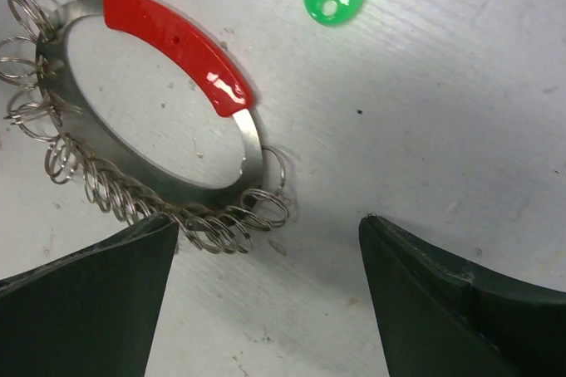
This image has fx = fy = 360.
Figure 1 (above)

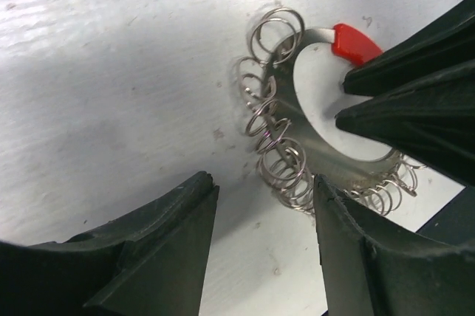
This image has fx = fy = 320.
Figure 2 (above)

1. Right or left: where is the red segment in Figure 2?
right
